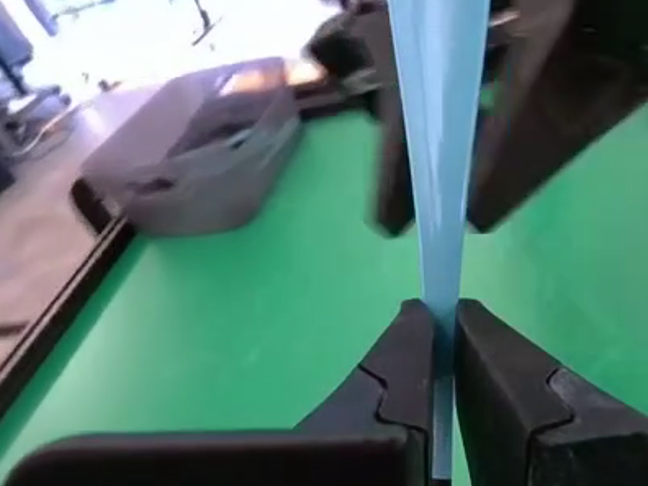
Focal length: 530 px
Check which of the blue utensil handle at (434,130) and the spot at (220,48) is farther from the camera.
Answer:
The spot at (220,48) lies farther out.
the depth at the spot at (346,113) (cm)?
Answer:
57.8 cm.
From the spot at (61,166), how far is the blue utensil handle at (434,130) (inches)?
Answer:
Best guess: 140.6 in.
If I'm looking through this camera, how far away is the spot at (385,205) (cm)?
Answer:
Roughly 14.5 cm from the viewpoint.
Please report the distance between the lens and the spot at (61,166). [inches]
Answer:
Around 129.6 in.
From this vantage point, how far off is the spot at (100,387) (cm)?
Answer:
38.8 cm or so.
